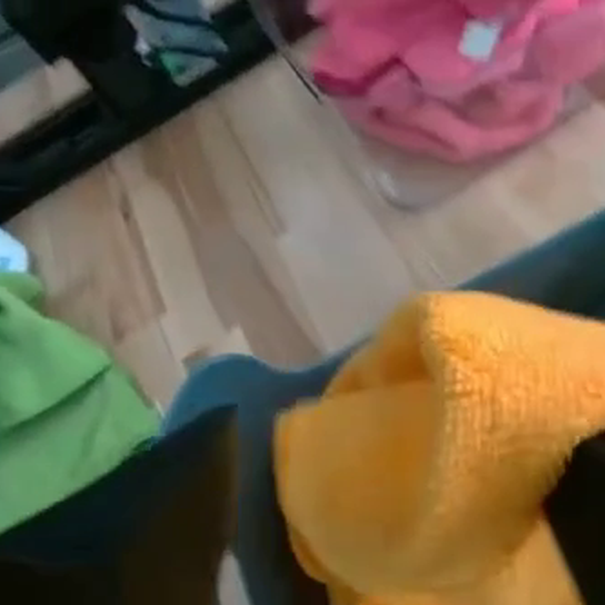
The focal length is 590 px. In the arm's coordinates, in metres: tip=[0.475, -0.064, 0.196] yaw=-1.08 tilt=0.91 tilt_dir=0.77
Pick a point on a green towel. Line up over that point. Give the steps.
Green towel: pixel (0, 415)
Spot straight below the gripper: (503, 566)
Error right in the image: about -0.290 m
Error up in the image: about 0.092 m
Image right, in the arm's axes = (cos(yaw), sin(yaw)) = (cos(-1.08), sin(-1.08)) = (0.471, -0.882)
Image up, in the arm's axes = (-sin(yaw), cos(yaw)) = (0.882, 0.471)
Move = error right * image right + error up * image up = -0.290 * (0.471, -0.882) + 0.092 * (0.882, 0.471) = (-0.055, 0.299) m
New position = tip + move = (0.475, -0.064) + (-0.055, 0.299) = (0.420, 0.235) m
Length of the move = sqrt((-0.055)^2 + 0.299^2) = 0.304 m
Lined up before the move (within 0.02 m)? 0.304 >= 0.02, so no
